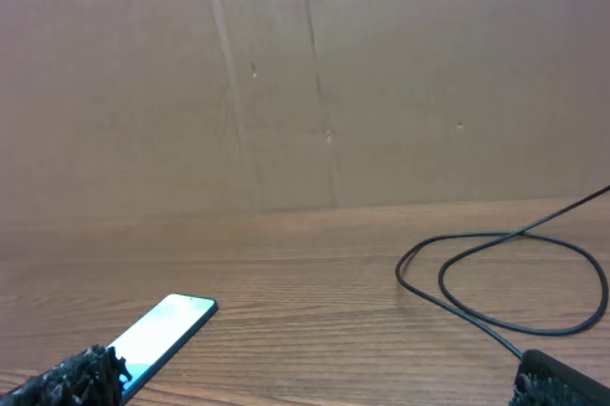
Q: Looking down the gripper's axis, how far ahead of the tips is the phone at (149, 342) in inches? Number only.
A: 9.6
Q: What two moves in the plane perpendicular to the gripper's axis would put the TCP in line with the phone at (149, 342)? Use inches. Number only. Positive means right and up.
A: [-6.9, -8.1]
